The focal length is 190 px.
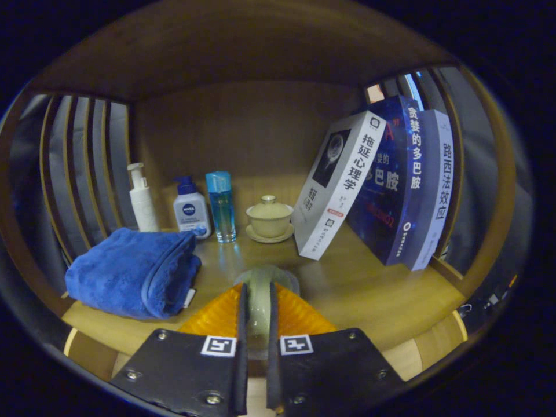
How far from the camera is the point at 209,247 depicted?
0.311 metres

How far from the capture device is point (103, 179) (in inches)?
8.80

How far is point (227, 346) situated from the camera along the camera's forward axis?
0.053m

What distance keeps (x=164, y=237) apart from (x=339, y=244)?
28.0 centimetres

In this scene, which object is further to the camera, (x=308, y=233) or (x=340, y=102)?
(x=340, y=102)

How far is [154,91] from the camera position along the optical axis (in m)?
0.257

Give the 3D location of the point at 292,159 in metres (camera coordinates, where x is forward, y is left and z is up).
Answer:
(0.381, -0.031, 0.116)

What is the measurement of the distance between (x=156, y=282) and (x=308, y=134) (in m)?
0.389

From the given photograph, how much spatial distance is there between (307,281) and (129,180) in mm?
400

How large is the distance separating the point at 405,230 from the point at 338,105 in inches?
12.81

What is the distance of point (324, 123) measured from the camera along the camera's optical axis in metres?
0.361

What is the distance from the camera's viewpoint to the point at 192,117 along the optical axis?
32.3cm

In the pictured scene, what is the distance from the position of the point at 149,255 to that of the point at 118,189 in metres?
0.219

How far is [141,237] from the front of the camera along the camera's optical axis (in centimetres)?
22.2

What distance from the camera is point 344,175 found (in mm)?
225

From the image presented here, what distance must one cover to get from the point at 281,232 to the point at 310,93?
33.9 centimetres

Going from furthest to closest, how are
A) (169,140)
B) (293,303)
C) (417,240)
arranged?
(169,140) → (417,240) → (293,303)

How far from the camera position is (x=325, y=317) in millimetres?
162

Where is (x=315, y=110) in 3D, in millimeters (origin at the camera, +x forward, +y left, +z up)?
(349, -84, 240)

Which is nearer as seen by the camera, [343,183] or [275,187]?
[343,183]

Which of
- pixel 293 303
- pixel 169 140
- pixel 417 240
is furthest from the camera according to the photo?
pixel 169 140

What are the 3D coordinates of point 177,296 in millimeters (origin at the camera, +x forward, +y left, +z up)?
(159, 105, -107)

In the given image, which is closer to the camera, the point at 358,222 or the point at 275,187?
the point at 358,222
